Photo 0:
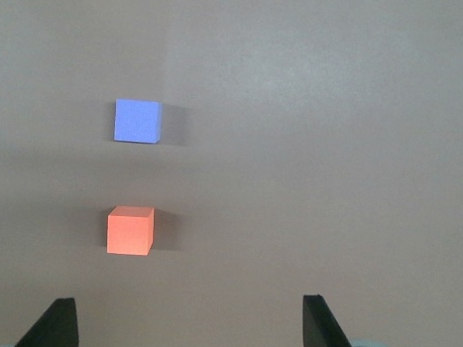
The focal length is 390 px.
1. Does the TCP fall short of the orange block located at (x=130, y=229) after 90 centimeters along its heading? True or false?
False
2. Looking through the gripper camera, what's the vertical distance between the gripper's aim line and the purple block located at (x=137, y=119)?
Up: 7.7 centimeters
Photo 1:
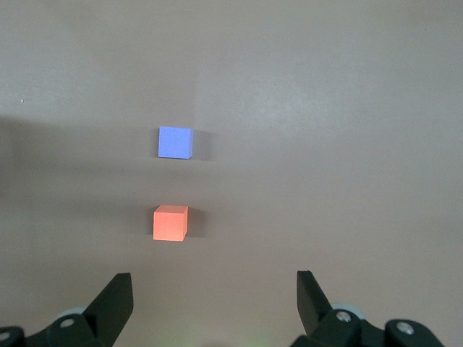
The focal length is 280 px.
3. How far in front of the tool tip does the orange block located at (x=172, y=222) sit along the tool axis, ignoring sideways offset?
41.0 centimeters
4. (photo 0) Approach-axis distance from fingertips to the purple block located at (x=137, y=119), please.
40.6 centimeters
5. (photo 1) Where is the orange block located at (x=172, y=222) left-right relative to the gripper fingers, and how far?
Left: 11.3 centimeters
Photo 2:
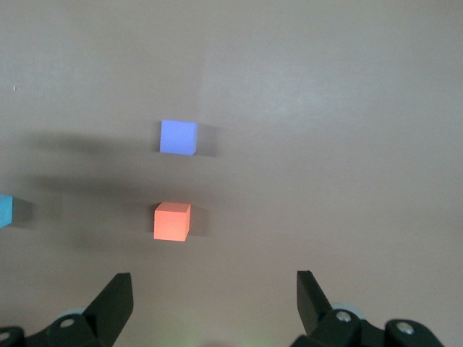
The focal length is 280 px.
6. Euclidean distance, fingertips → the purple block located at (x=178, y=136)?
38.4 centimeters
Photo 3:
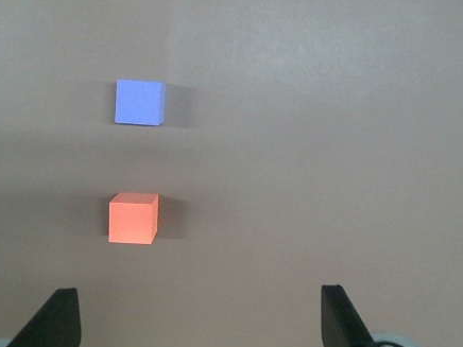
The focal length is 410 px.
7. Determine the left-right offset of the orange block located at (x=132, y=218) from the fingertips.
Left: 12.3 centimeters
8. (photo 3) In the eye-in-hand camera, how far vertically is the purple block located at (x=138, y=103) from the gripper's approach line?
Up: 6.8 centimeters
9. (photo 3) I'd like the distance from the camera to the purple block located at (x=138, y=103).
56.7 centimeters
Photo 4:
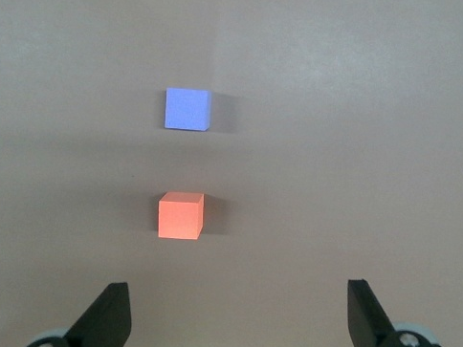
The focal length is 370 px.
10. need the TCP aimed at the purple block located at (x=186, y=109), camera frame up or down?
Up
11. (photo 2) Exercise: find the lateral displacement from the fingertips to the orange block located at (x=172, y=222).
Left: 10.5 centimeters
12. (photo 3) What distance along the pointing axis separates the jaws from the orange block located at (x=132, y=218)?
42.2 centimeters
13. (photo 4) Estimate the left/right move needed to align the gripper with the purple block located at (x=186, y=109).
Left: 9.9 centimeters
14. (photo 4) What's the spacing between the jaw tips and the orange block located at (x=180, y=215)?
43.6 centimeters
